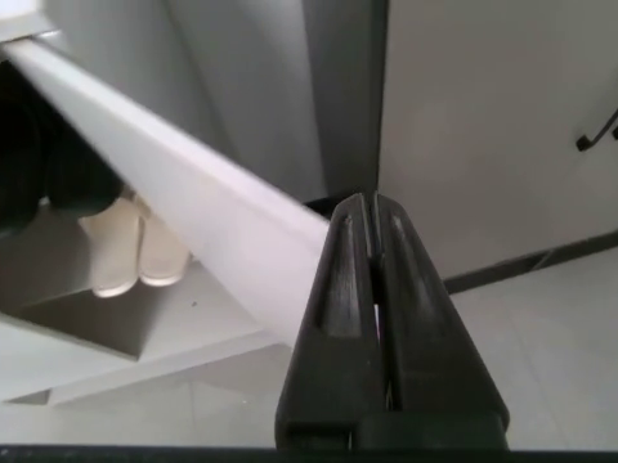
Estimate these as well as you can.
the spot at pixel x=18, y=310 vs the spot at pixel x=197, y=392 farther: the spot at pixel x=197, y=392
the spot at pixel x=125, y=337 range from camera: 87.7 cm
Distance (the spot at pixel x=18, y=310, the spot at pixel x=561, y=413): 103.5 cm
the spot at pixel x=128, y=322 distance from lens: 89.1 cm
distance from camera to the spot at pixel x=561, y=413: 84.7 cm
viewer distance to the spot at pixel x=48, y=362: 73.6 cm
